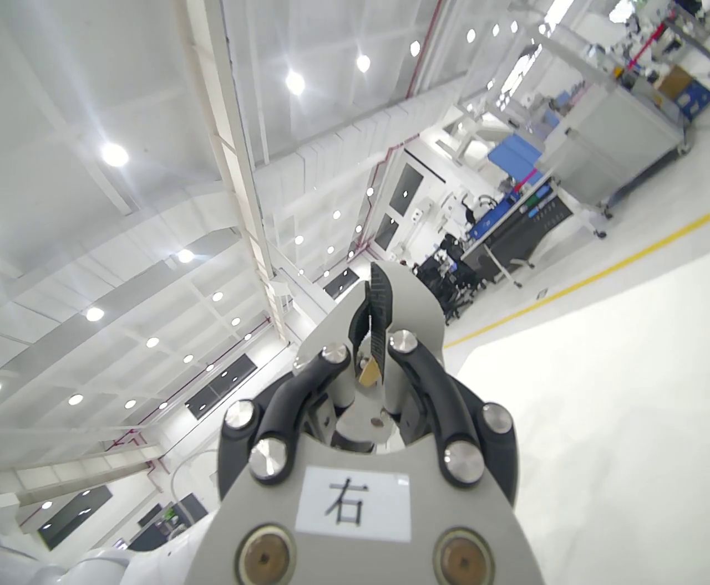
The distance from the camera to the white label seen at <353, 503> comes out to 0.06m.
Between the spot at pixel <296, 154> and the spot at pixel <162, 316>, the one more in the foreground is the spot at pixel <296, 154>.
The photo places the spot at pixel <609, 179> at a depth of 2.30m.
Measured from the camera, the spot at pixel <228, 281> is 5.36m away.
From the viewpoint of this photo, the spot at pixel <470, 377> is 0.64m away.
Judging by eye, the spot at pixel <127, 377> is 4.81m from the camera.
The spot at pixel <269, 123> is at a depth of 3.54m.
A string stretched from the spot at pixel <269, 123> to the white label seen at <353, 503> would measure 4.30m.
